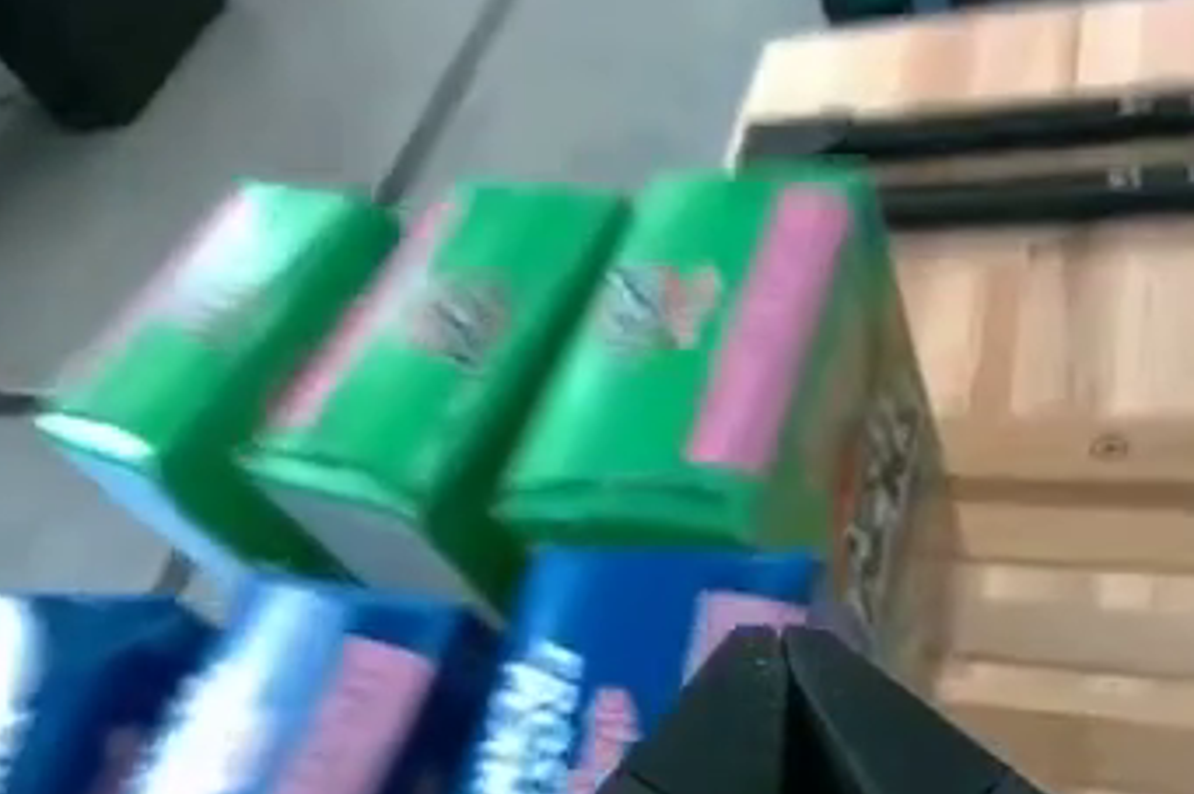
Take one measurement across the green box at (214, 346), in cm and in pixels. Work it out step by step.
Real span ~ 7.6 cm
Opposite edges: (182, 547), (241, 188)
Apparent span = sqrt((241 - 182)**2 + (547 - 188)**2) = 364 px
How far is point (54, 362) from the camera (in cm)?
235.6
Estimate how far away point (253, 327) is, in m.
0.210
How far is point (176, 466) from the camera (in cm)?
20.2
